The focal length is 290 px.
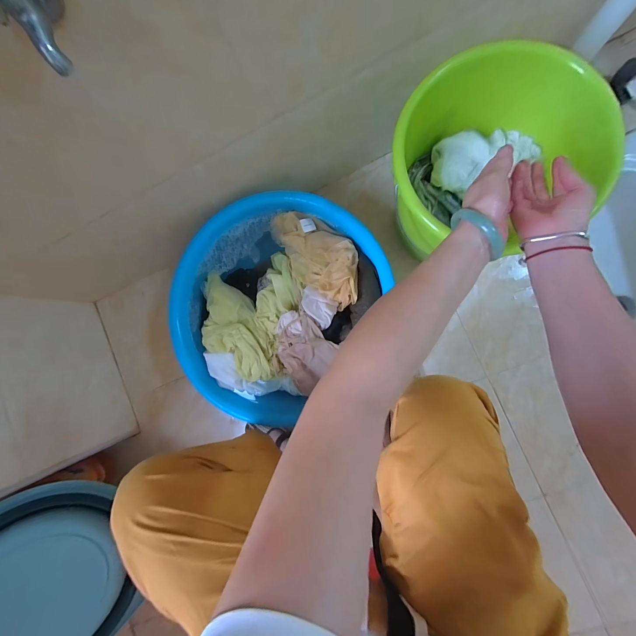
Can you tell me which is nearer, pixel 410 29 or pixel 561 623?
pixel 561 623

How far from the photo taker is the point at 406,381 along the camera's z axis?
0.823ft

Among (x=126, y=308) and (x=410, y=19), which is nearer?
(x=410, y=19)

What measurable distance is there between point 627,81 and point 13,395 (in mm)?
1464

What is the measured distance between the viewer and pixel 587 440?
0.268 metres

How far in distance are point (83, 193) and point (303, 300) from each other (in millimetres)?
415

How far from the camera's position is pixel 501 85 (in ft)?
1.576

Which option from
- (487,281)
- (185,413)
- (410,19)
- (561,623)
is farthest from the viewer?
(185,413)

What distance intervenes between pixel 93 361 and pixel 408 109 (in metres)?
0.950

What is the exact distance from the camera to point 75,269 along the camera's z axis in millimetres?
813

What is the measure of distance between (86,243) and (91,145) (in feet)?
0.816

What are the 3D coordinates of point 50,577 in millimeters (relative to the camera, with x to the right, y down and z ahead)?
(-560, 542, 601)

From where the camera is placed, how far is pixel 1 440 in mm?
567

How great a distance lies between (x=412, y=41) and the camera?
1.487 feet

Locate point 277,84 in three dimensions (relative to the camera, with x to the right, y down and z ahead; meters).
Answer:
(-0.061, -0.359, 0.442)

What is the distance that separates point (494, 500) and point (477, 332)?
1.703 ft

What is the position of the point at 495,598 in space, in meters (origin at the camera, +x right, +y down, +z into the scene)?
(0.179, 0.283, 0.290)

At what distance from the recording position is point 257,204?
654 mm

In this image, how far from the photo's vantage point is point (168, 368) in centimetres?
86.4

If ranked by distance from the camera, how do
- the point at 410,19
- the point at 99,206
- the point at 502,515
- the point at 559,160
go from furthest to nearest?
the point at 99,206, the point at 410,19, the point at 559,160, the point at 502,515

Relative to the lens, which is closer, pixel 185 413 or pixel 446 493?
pixel 446 493

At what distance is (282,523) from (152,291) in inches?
34.26

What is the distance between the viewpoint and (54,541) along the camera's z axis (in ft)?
2.013
